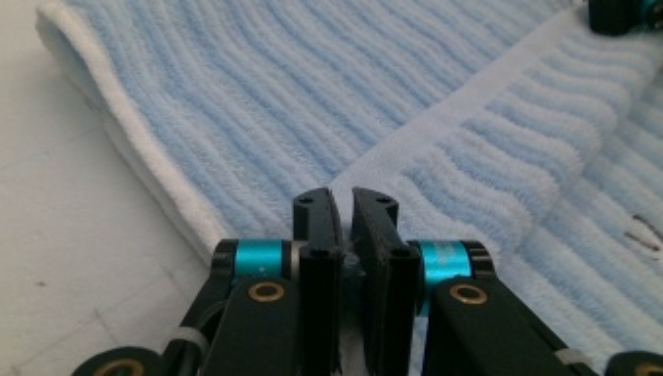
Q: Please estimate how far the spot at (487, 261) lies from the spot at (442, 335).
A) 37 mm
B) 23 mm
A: B
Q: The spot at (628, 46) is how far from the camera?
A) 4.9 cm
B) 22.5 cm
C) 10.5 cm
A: B
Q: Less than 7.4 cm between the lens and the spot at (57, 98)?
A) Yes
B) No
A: B
